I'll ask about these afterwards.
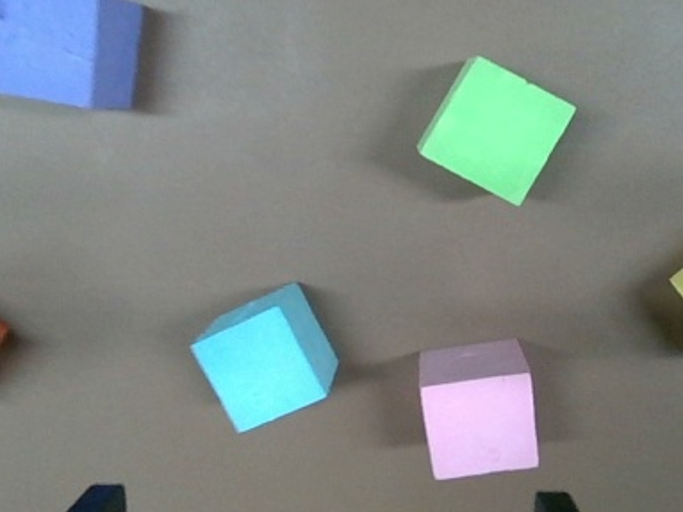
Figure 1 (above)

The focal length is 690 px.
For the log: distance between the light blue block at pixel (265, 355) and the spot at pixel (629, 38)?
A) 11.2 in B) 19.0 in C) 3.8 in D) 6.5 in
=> A
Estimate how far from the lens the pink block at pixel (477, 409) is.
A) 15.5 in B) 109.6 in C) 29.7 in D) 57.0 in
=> A
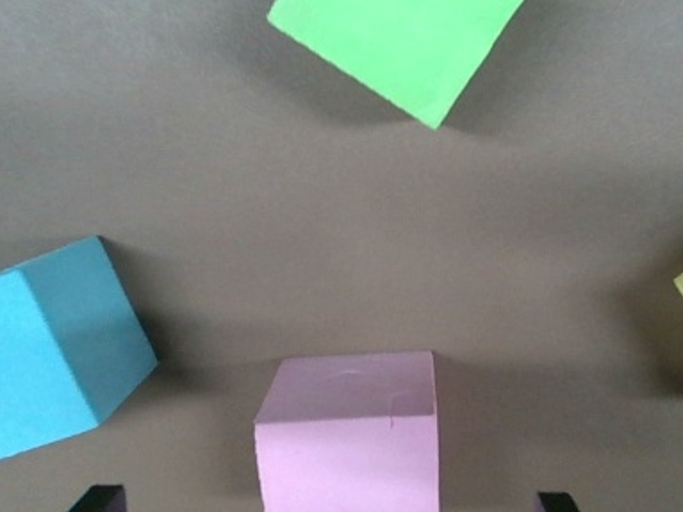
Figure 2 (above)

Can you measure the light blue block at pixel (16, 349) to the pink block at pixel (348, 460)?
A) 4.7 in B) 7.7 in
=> A
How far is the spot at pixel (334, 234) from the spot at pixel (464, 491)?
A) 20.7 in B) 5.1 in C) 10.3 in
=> B
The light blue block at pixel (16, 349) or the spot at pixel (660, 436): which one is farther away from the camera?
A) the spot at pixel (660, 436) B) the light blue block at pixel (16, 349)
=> A
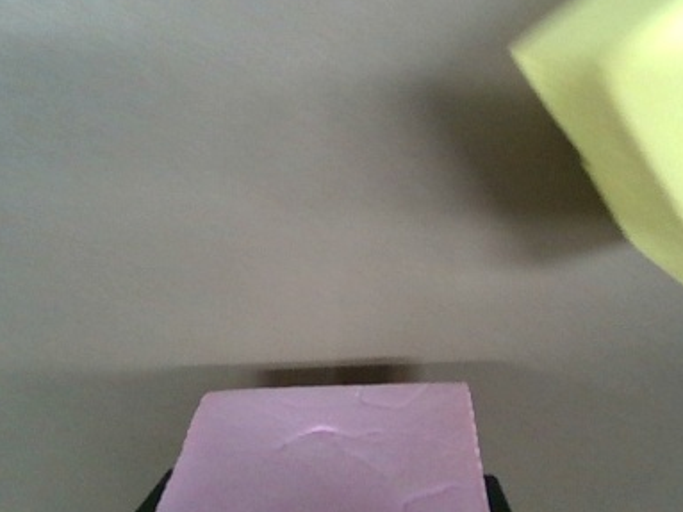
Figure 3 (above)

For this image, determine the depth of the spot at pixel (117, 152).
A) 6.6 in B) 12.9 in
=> A
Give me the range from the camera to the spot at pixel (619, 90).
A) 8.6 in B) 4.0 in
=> B
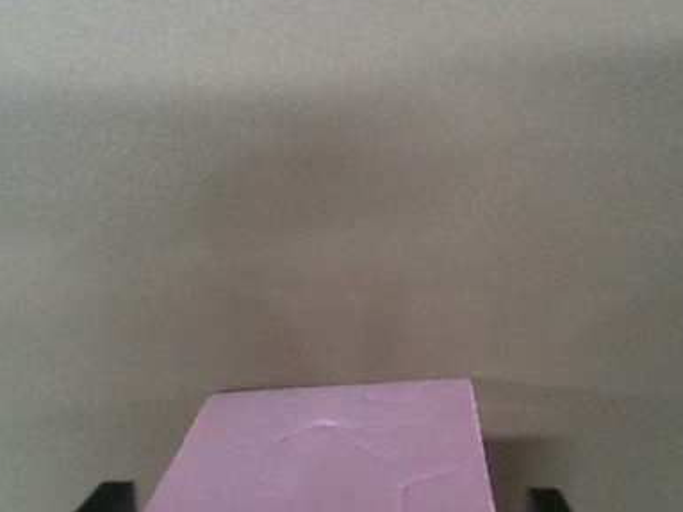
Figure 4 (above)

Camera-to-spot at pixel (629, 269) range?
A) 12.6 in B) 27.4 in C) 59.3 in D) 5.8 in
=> D
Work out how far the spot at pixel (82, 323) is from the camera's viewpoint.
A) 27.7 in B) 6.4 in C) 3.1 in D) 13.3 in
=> B
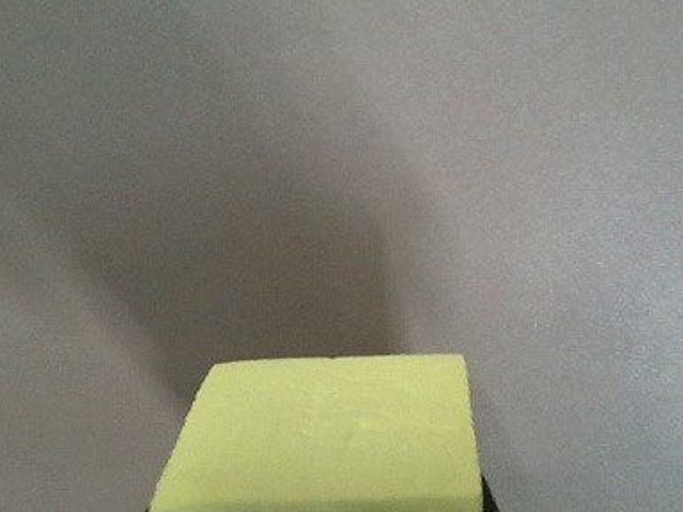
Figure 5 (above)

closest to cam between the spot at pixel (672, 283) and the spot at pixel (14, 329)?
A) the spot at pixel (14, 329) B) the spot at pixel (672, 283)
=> B
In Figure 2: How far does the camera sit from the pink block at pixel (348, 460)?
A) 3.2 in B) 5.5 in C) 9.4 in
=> C
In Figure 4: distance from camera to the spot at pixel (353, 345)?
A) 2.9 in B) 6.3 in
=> B
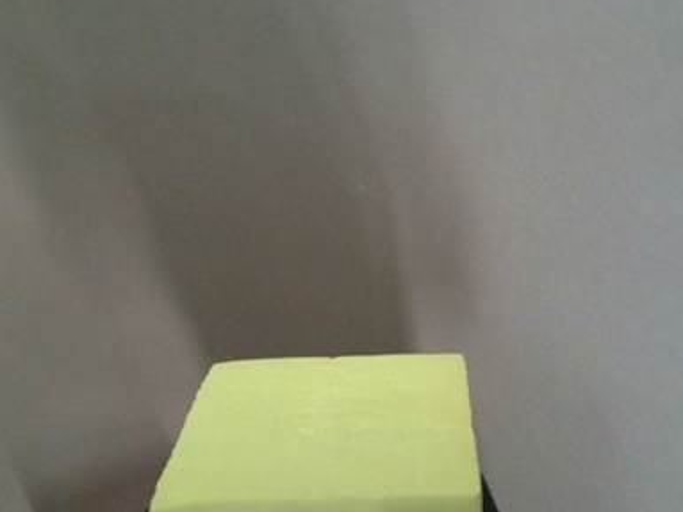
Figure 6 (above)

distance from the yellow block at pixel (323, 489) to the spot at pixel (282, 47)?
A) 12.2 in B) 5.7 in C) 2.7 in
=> B
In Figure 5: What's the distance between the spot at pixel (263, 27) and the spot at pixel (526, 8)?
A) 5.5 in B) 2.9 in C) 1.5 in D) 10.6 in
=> B
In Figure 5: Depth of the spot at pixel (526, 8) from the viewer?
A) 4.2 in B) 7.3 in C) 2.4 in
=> B
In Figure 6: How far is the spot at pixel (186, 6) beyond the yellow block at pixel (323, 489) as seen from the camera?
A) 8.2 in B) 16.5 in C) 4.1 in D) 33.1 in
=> C
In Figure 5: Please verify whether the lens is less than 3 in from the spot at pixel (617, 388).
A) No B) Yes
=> A
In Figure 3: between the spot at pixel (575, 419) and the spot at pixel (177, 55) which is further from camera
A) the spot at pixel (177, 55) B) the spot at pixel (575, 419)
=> B
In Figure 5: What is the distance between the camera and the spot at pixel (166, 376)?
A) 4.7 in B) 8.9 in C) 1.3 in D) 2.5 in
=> B
